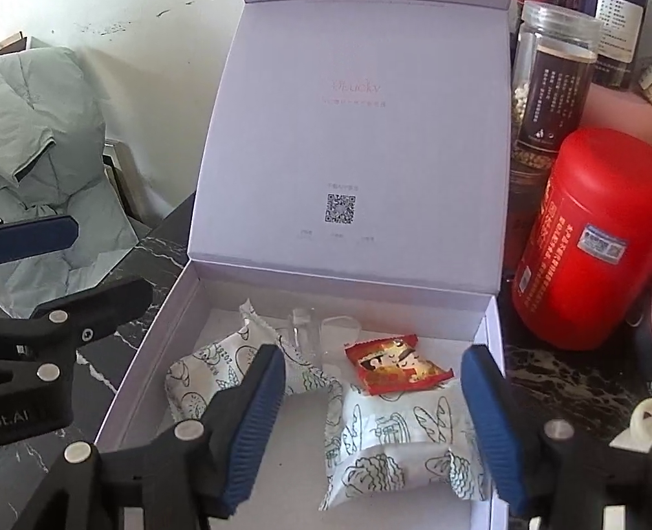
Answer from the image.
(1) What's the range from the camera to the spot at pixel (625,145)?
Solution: 8 in
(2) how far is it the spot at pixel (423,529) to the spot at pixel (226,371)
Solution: 6 in
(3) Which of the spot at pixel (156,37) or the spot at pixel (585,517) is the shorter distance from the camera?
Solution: The spot at pixel (585,517)
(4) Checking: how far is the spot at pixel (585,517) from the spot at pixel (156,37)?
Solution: 29 in
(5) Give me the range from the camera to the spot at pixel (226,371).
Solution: 9 in
